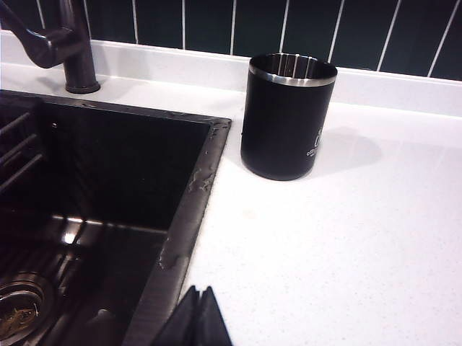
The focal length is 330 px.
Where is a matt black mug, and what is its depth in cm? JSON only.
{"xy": [288, 118], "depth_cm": 30.3}
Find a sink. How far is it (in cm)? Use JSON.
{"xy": [129, 165], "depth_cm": 48.0}
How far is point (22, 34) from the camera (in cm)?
39.5
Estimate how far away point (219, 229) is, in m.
0.280
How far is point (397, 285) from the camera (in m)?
0.246
